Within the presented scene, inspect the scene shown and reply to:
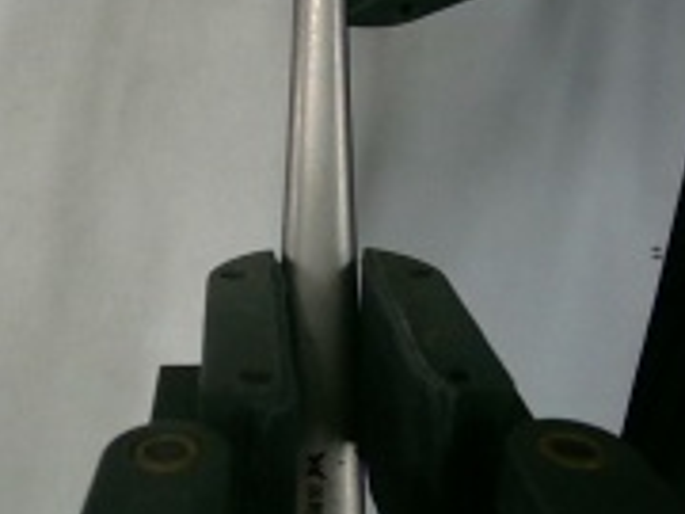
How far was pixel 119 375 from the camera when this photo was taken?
0.16 m

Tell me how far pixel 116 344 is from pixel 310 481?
0.276 feet

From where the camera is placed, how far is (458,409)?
0.231ft

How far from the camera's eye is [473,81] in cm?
17.8

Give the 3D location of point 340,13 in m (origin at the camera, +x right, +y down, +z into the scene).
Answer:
(0.000, -0.028, 0.094)

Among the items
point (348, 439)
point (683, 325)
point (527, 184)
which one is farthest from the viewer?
point (683, 325)

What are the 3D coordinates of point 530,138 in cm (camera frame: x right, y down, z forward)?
(3.9, -2.5, 18.0)

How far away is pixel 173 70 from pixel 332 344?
9.5 cm

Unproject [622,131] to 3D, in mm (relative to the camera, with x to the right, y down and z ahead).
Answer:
(59, -27, 184)

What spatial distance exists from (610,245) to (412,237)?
0.142ft

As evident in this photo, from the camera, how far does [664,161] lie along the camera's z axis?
0.608 feet

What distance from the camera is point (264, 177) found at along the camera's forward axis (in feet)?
0.56

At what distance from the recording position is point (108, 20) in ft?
0.54

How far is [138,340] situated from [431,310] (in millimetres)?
96

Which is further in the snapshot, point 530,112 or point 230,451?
point 530,112

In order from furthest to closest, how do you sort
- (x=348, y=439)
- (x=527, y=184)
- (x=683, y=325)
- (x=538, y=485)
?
(x=683, y=325)
(x=527, y=184)
(x=348, y=439)
(x=538, y=485)

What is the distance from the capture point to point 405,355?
0.253ft

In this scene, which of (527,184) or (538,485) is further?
(527,184)

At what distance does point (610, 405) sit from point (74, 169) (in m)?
0.12

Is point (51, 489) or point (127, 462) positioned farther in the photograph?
point (51, 489)

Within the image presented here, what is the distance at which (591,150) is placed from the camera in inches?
7.19

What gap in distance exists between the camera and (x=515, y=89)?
17.9 cm

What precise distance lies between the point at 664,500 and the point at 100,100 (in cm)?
13.2
